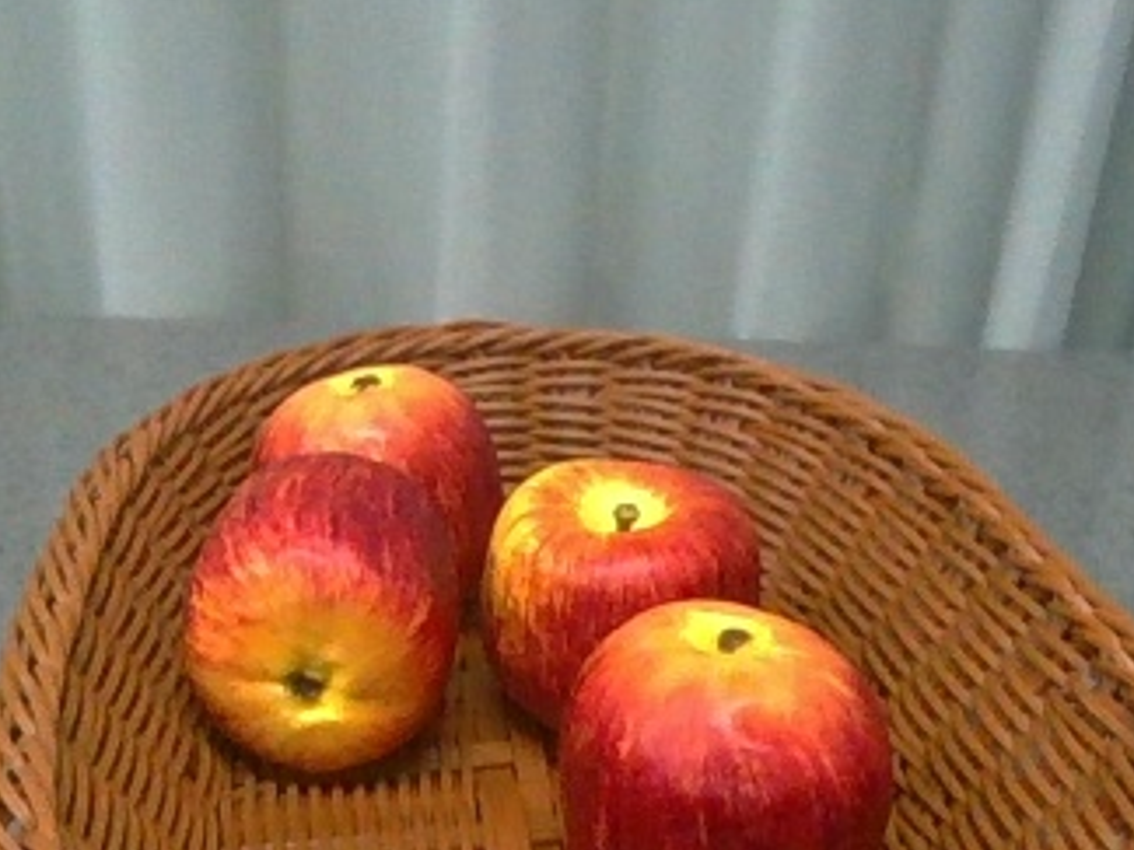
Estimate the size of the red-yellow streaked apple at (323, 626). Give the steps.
Physical size ~ 7.5 cm
Edge pixels: (323, 456), (323, 771)
Apparent size = 771 - 456 = 315 px
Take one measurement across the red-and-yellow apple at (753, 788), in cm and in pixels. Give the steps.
Physical size ~ 6.5 cm
Edge pixels: (561, 788), (894, 788)
Apparent size = 894 - 561 = 333 px
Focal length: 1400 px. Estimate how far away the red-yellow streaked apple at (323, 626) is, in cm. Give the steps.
Depth = focal length * physical size / apparent size = 1400 * 7.5 / 315 = 33.3 cm
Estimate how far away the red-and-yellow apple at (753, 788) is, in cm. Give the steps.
Depth = focal length * physical size / apparent size = 1400 * 6.5 / 333 = 27.3 cm
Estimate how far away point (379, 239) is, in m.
0.682
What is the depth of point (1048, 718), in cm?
30.4
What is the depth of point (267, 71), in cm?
65.3
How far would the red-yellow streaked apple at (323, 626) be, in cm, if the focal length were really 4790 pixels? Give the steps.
Depth = focal length * physical size / apparent size = 4790 * 7.5 / 315 = 114.0 cm
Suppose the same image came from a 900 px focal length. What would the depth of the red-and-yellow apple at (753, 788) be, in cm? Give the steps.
Depth = focal length * physical size / apparent size = 900 * 6.5 / 333 = 17.6 cm
